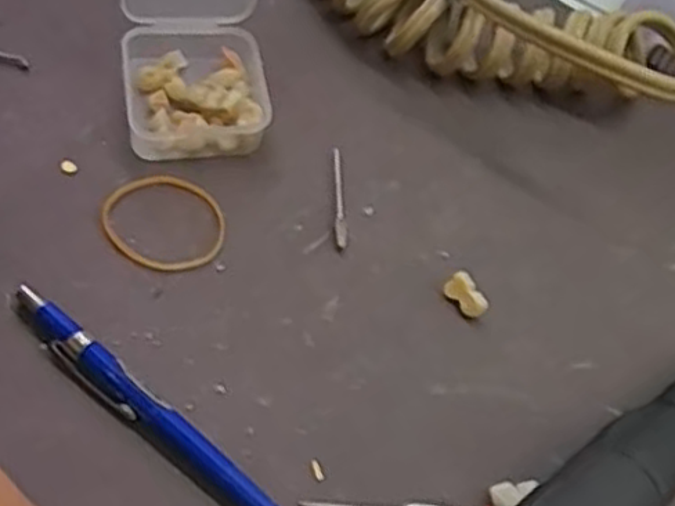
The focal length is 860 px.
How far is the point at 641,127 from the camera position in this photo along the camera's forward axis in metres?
0.38

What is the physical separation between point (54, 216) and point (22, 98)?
0.203 feet

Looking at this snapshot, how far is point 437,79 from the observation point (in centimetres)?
38.0

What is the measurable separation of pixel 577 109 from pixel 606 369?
0.13m

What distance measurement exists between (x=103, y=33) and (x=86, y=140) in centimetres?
5.8

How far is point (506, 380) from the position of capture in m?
0.31

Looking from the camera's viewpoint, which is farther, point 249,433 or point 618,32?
point 618,32

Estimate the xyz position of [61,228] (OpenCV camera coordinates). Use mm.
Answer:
(-100, -9, 300)

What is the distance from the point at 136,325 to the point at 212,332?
26 millimetres

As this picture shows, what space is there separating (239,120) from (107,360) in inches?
4.34

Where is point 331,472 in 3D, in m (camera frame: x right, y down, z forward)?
(-0.003, 0.069, 0.275)

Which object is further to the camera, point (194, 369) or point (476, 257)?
point (476, 257)

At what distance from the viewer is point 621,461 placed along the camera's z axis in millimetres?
268

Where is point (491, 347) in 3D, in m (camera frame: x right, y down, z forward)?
(0.052, 0.033, 0.313)

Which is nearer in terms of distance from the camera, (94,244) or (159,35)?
(94,244)

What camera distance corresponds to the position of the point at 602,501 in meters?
0.26

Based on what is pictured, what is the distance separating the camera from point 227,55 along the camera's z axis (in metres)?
0.35

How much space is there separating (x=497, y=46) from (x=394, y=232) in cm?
9.3

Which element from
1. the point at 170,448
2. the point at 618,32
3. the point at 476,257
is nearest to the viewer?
the point at 170,448

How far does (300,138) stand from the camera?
1.139 feet

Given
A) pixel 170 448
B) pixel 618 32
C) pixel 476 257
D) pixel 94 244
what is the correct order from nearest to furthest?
1. pixel 170 448
2. pixel 94 244
3. pixel 476 257
4. pixel 618 32

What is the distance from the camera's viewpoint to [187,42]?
0.35m

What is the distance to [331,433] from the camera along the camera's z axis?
0.926ft
